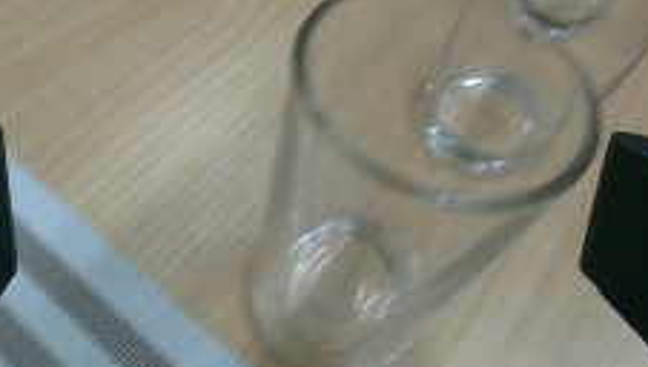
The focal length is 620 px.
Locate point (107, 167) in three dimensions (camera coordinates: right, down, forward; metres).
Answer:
(-0.083, -0.006, 0.229)

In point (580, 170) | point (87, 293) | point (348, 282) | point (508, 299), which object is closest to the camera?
point (580, 170)

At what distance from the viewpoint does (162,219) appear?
0.222 metres

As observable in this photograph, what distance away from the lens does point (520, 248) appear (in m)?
0.246

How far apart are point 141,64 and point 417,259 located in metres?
0.173

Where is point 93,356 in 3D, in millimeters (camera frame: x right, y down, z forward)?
(-73, 54, 191)

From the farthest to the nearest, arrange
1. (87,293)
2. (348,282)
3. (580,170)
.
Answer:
(87,293) > (348,282) > (580,170)

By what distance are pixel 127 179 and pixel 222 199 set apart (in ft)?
0.120

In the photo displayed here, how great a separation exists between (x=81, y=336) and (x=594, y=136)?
0.156m

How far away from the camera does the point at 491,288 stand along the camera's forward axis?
9.21 inches

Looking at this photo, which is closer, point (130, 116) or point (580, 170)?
point (580, 170)

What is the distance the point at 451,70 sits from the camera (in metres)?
0.168

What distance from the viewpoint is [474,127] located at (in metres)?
0.182

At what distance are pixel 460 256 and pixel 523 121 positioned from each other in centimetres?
4.7

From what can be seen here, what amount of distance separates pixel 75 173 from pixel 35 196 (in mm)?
17

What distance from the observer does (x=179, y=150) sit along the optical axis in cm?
24.0

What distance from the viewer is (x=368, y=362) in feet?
0.630

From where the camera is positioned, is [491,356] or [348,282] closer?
[348,282]

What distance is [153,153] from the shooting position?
0.236 m

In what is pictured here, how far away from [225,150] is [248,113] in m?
0.022

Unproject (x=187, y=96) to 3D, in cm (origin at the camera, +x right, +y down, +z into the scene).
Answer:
(-5.8, -3.7, 25.5)

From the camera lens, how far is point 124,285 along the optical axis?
0.206 meters

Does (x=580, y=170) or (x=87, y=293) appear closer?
(x=580, y=170)
